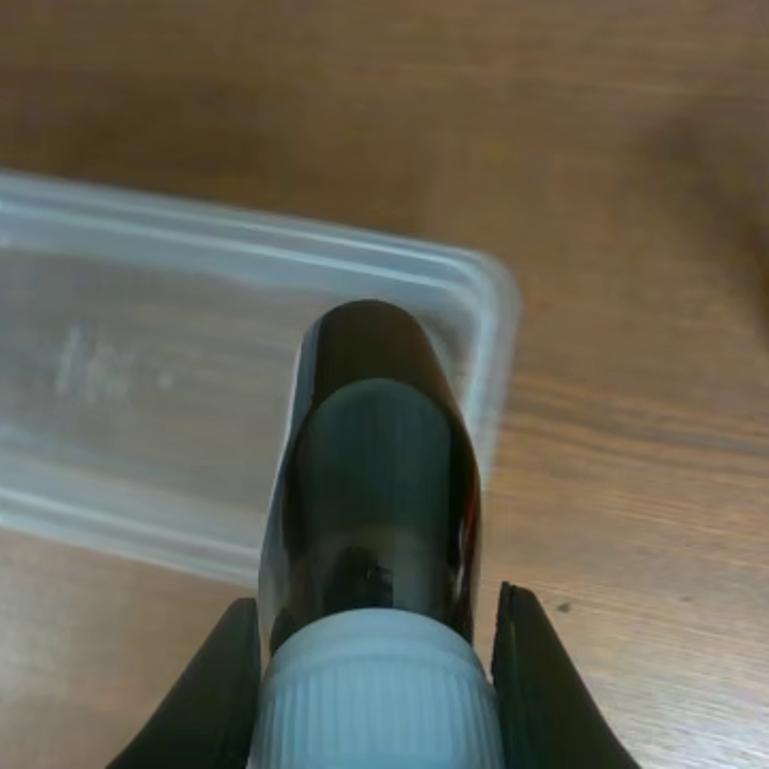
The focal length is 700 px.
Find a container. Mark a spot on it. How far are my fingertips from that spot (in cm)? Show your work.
Where the fingertips would meet: at (336, 637), depth ≈ 9.5 cm
Container: at (9, 338), depth ≈ 37.6 cm
Forward = object depth − fingertip depth = 37.6 − 9.5 = 28.1 cm
Right of the fingertips ≈ -17.8 cm
Down from the fingertips ≈ -5.9 cm
Straight-line distance = √(forward² + right² + down²) = √(28.1² + (-17.8)² + (-5.9)²) = 33.8 cm
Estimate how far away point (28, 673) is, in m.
0.362
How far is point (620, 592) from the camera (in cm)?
32.0
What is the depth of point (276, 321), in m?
0.354
